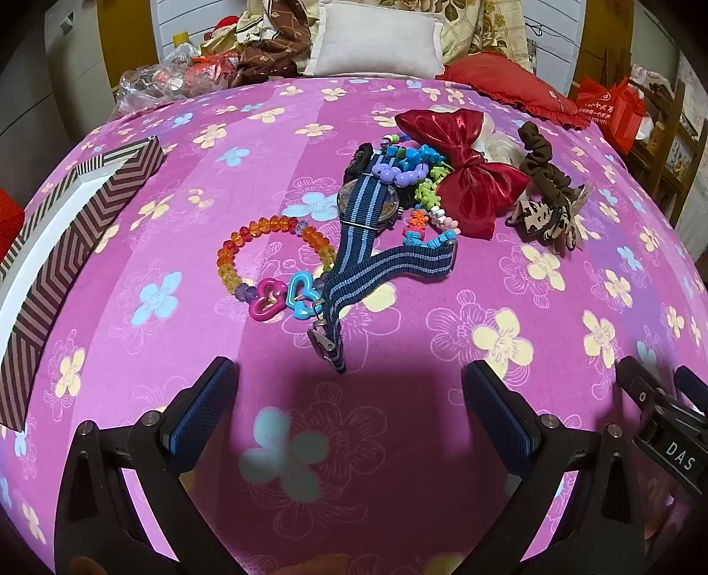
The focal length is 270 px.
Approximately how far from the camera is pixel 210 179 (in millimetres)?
207

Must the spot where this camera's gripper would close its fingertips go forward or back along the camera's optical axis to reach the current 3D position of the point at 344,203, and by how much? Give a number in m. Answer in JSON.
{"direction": "forward", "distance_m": 0.031}

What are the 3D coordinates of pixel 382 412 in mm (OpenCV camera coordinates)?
(13, 51, 105)

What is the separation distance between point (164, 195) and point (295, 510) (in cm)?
26.1

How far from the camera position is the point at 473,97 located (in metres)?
0.40

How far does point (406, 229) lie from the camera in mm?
160

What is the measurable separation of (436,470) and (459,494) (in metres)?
0.02

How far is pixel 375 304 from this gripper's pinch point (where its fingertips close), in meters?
0.03

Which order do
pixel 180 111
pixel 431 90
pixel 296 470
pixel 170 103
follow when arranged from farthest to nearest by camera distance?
pixel 170 103 > pixel 180 111 > pixel 431 90 > pixel 296 470

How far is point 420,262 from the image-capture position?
0.13 meters

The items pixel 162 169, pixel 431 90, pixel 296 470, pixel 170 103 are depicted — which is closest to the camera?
pixel 296 470

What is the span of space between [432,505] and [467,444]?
0.03m

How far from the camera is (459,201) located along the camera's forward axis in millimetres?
160

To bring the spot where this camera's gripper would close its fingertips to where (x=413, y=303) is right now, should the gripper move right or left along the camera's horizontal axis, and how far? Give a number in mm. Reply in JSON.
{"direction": "right", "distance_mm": 32}

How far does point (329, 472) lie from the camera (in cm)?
9.0

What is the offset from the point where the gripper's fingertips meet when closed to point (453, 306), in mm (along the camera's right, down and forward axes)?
(54, -26, 4)

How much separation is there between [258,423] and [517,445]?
0.322 ft

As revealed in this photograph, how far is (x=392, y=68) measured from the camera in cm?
57.3

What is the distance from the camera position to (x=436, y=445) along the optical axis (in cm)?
9.6

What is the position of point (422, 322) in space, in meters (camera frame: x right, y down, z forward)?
(0.035, 0.016, 0.130)

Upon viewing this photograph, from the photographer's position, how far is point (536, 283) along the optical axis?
14.4 centimetres

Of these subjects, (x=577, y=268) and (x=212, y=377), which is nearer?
(x=212, y=377)

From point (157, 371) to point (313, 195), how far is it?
0.15 m

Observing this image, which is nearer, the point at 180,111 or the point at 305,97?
the point at 305,97

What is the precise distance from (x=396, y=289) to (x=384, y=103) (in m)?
0.32

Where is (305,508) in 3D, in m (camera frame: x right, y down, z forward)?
(-0.017, 0.086, 0.080)

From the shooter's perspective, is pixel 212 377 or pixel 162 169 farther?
pixel 162 169
